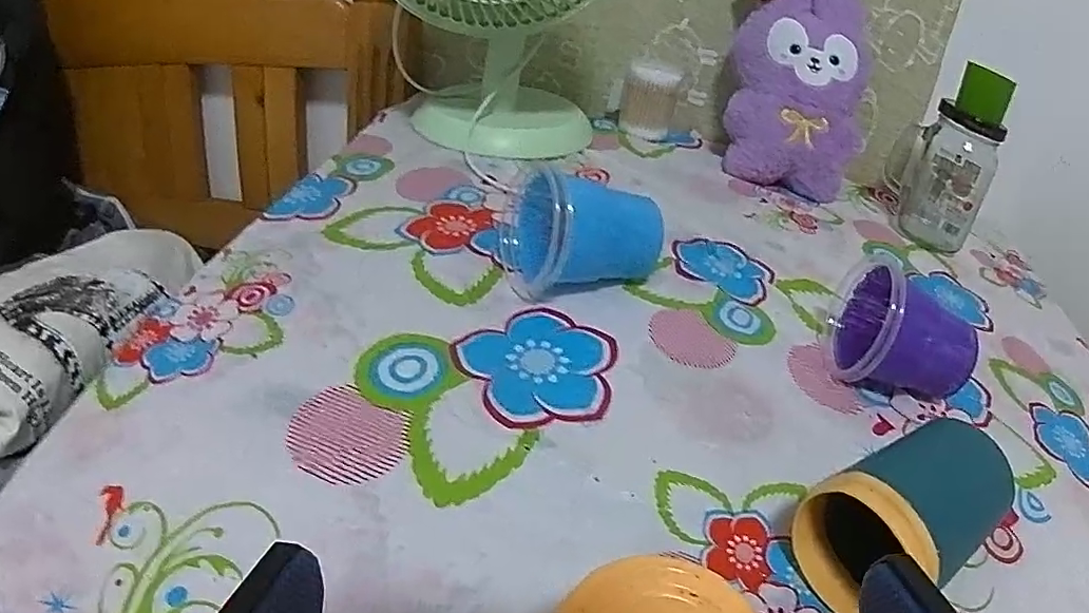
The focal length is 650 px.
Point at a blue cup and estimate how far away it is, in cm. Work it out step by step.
Pixel: (566, 229)
Endpoints: (569, 174), (590, 284)
Span in pixels = √((590 − 569)² + (284 − 174)²) = 112 px
Real span ≈ 6.4 cm
Distance = focal length × real span ÷ span in pixels = 650 × 6.4 ÷ 112 = 37.1 cm
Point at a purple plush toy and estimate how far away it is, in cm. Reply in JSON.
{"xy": [800, 52], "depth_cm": 53.3}
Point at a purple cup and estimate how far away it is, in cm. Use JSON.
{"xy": [894, 333], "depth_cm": 32.1}
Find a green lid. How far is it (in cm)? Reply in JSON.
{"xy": [988, 91], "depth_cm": 46.9}
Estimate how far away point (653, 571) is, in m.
0.153
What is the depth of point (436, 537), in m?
0.242
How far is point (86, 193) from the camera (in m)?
0.717
